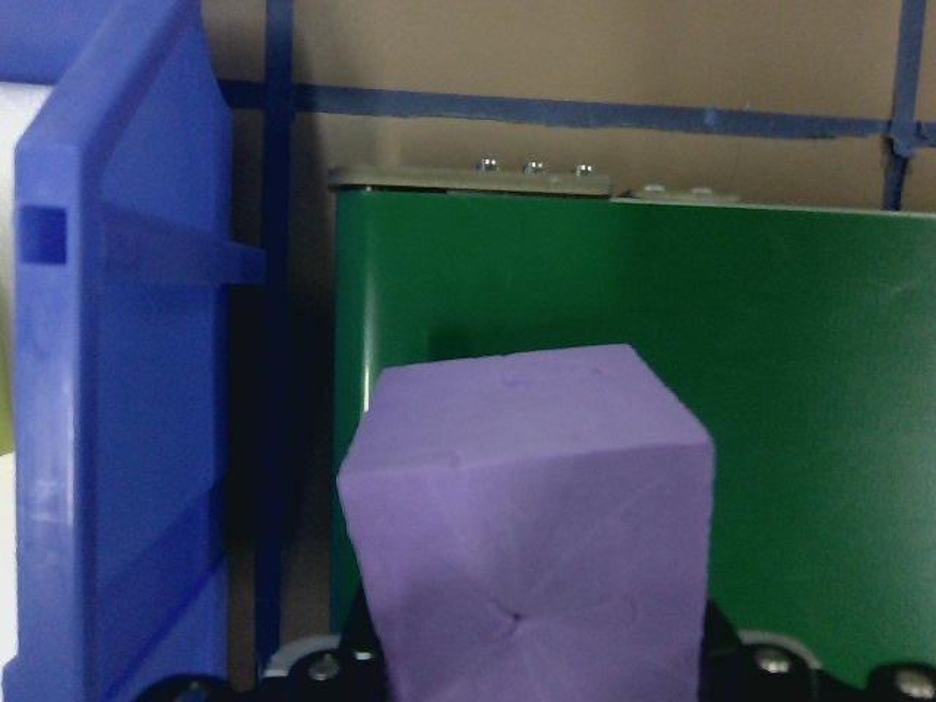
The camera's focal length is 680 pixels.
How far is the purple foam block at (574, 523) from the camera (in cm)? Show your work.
Real size ≈ 6.4 cm
Endpoints: (347, 523), (710, 523)
Apparent size = 710 − 347 = 363 px
Distance from the camera = focal length × real size / apparent size = 680 × 6.4 / 363 = 12.0 cm
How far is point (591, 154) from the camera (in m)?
0.26
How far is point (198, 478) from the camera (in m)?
0.22
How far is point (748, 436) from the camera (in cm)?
20.6
